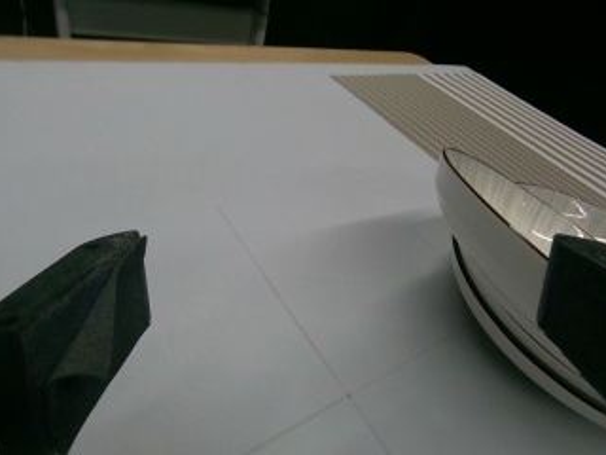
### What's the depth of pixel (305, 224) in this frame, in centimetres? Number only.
26

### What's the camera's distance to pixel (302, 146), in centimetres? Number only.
33

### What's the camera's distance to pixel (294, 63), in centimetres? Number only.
49

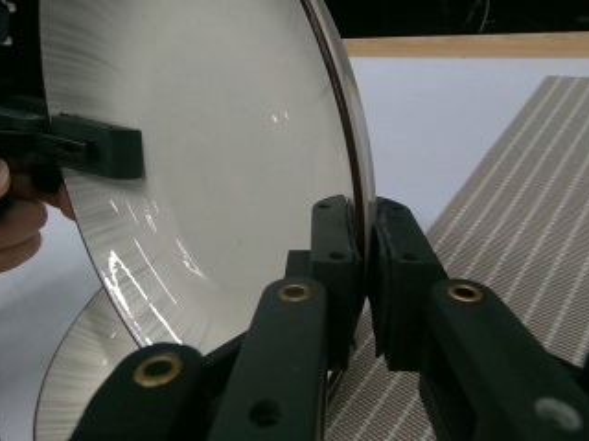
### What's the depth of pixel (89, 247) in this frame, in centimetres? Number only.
20

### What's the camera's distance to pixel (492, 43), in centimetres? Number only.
43

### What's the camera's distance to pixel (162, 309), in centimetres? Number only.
19

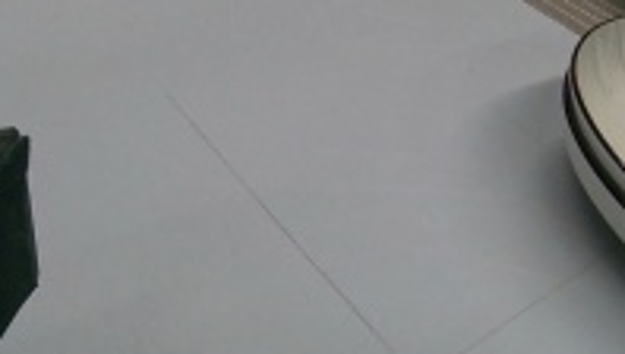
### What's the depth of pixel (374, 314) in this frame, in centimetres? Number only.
20

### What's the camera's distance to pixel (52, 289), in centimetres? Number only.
18

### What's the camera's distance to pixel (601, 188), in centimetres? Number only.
21

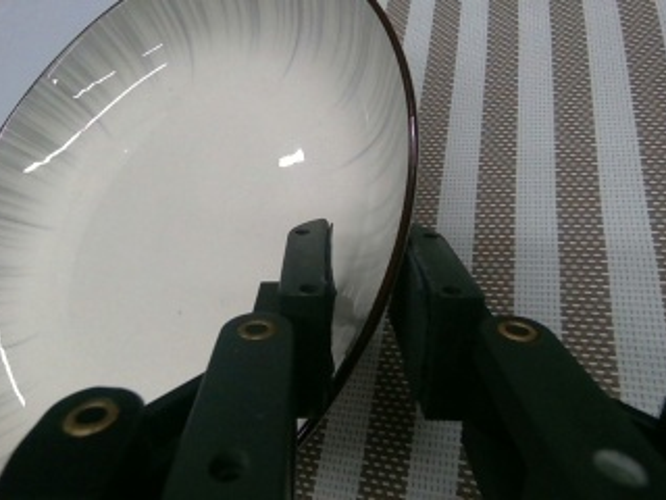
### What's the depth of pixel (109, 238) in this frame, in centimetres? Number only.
18

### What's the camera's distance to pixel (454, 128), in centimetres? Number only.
16

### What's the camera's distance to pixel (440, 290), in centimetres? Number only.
8

